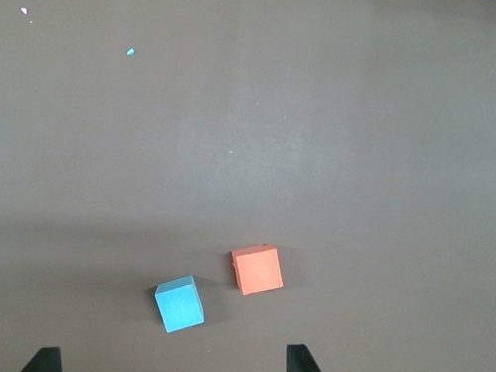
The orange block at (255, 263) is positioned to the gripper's right.
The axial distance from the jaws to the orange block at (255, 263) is 39.2 cm.
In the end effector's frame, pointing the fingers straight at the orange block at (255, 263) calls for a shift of 9.6 cm right and 6.3 cm down.
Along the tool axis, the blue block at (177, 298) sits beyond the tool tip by 39.1 cm.
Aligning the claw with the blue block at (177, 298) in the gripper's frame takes 2.0 cm left and 11.5 cm down.
